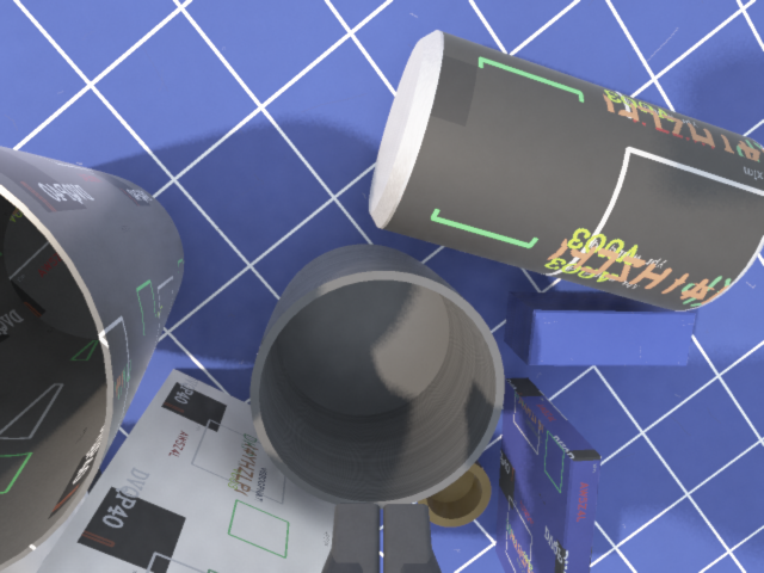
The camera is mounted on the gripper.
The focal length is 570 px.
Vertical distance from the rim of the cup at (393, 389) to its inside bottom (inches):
2.4
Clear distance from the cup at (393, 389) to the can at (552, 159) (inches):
0.3
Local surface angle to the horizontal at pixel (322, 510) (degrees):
90
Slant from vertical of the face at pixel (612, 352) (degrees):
90
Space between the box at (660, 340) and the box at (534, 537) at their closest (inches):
0.7
